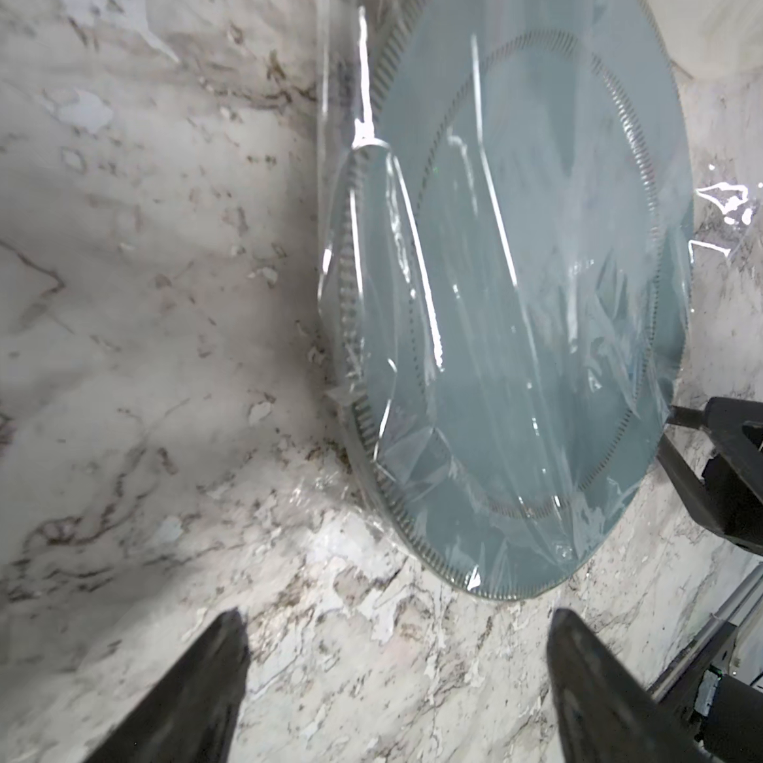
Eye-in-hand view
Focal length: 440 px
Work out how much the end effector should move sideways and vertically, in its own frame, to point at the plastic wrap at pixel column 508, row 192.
1.5 in right and 2.9 in up
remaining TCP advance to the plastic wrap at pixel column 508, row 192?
3.5 in
